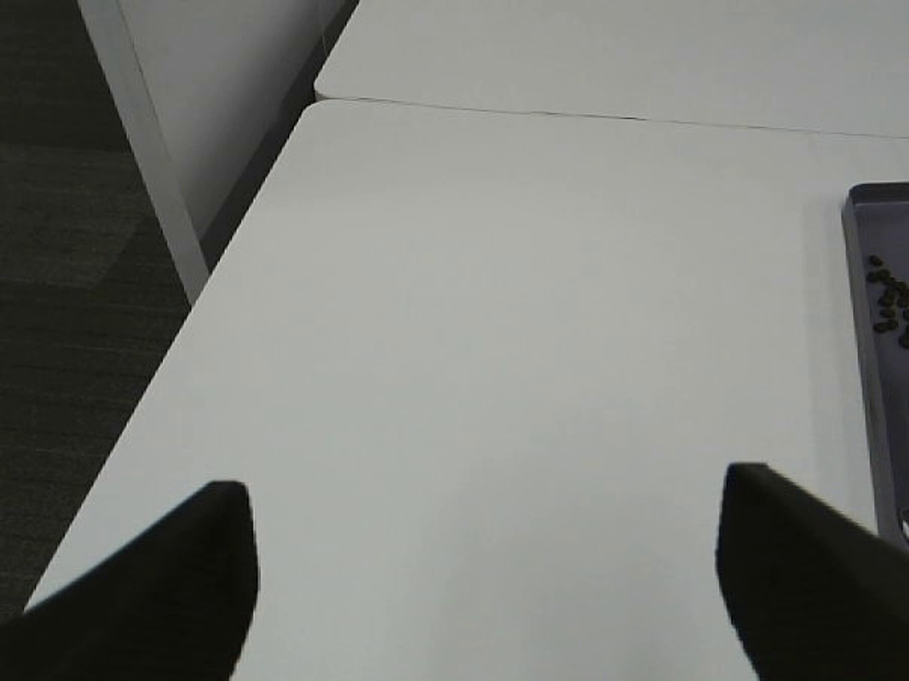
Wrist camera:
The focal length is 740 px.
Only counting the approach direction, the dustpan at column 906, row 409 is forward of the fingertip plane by 29 cm.
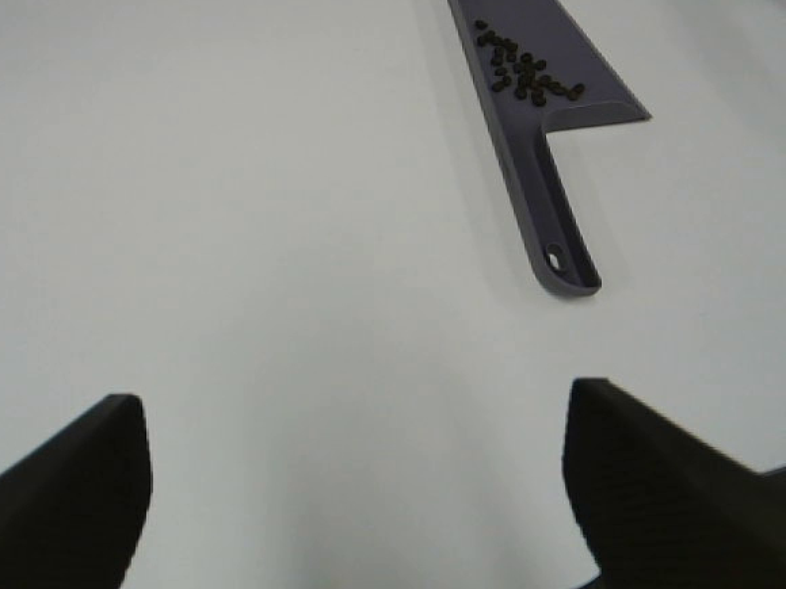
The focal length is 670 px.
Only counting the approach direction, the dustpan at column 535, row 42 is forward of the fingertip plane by 41 cm.
